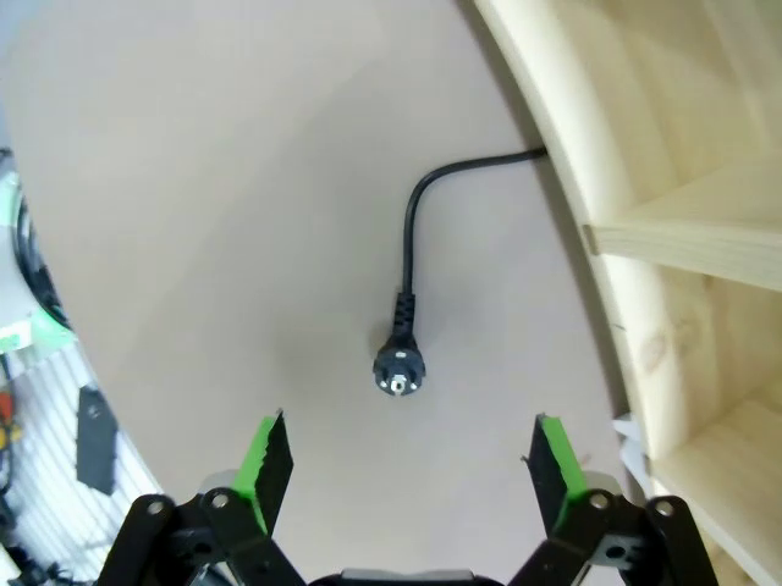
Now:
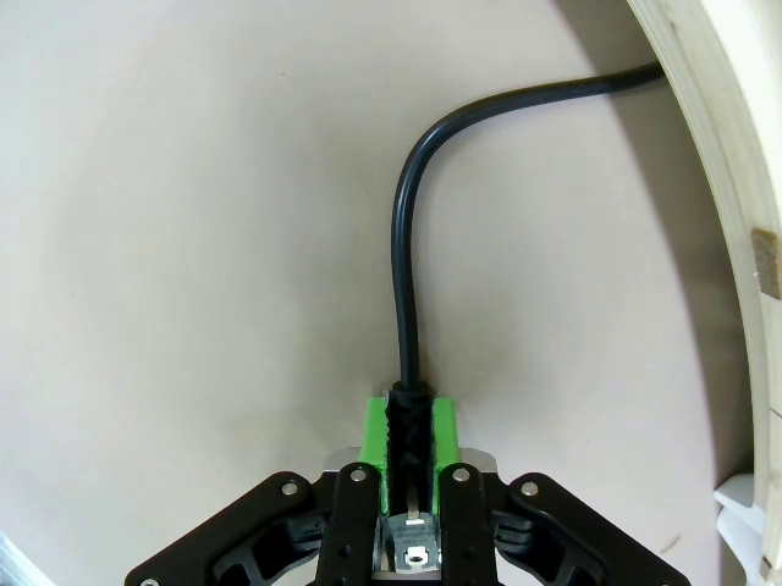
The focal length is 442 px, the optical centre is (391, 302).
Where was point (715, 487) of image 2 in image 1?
[613, 418]
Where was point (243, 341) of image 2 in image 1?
[345, 263]
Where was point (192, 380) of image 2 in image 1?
[312, 281]
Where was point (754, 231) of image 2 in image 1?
[583, 225]
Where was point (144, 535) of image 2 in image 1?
[240, 388]
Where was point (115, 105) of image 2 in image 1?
[299, 136]
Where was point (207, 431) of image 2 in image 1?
[311, 312]
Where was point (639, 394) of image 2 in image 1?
[547, 328]
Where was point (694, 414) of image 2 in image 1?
[586, 351]
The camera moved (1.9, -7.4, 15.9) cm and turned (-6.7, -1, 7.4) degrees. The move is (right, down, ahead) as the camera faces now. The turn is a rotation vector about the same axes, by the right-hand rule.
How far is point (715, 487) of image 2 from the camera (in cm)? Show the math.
Same point in image 1: (613, 418)
Lens distortion: too large to triangulate
Estimated depth ≈ 19.2 cm
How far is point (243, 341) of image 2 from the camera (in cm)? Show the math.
Same point in image 1: (345, 263)
Lens distortion: small
With the camera's turn undone = (345, 263) rotated by (6.7, 1, -7.4) degrees = (344, 216)
Disparity in y = 216 - 341 = -125 px
Pixels from centre = 216 - 302 = -86 px
Depth = (focal length × move down - pixels from centre × move ahead) / disparity = (442 × (-7.4) - (-86) × 15.9) / (-125) = (-3270.8 - (-1367.4)) / (-125) = -1903.4 / (-125) = 15.2 cm
